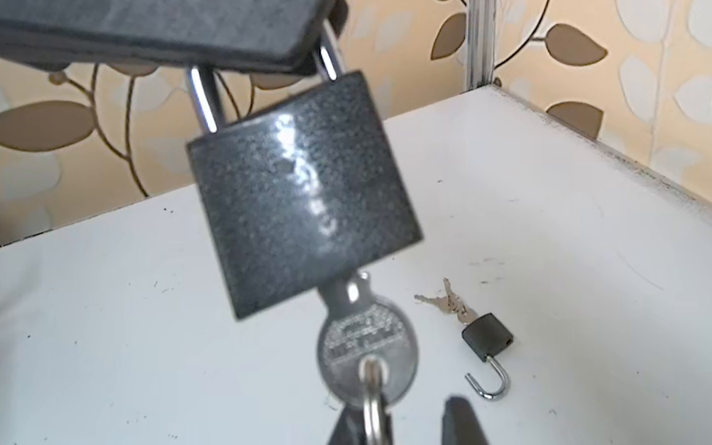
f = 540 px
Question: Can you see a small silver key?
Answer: yes

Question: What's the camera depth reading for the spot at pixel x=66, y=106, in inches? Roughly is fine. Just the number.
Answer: 25

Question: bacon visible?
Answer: no

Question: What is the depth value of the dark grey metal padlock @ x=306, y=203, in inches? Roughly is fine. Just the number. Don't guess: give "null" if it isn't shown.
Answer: 3

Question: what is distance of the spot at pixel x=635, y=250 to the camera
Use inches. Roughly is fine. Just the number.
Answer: 21

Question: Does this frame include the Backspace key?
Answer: no

